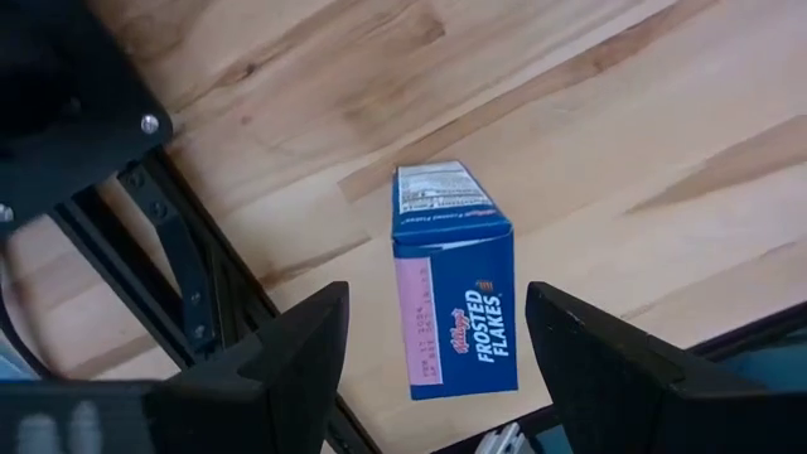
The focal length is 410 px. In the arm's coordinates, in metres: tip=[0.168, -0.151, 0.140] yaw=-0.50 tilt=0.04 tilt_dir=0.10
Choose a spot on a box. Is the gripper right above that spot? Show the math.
Box: pixel (452, 228)
Going straight down, the gripper lands at: (432, 254)
Offset right in the picture ≈ 0.007 m
Offset up in the picture ≈ 0.008 m
Picture right, in the arm's axes = (cos(yaw), sin(yaw)) = (cos(-0.50), sin(-0.50)) = (0.878, -0.479)
Picture up, in the arm's axes = (-sin(yaw), cos(yaw)) = (0.479, 0.878)
Move = offset right · picture right + offset up · picture up = 0.007 · (0.878, -0.479) + 0.008 · (0.479, 0.878) = (0.010, 0.004) m
Target = tip + move = (0.168, -0.151) + (0.010, 0.004) = (0.178, -0.147) m
Length of the move = √(0.010² + 0.004²) = 0.011 m
Lined up (within 0.02 m)? 0.011 < 0.02, so yes
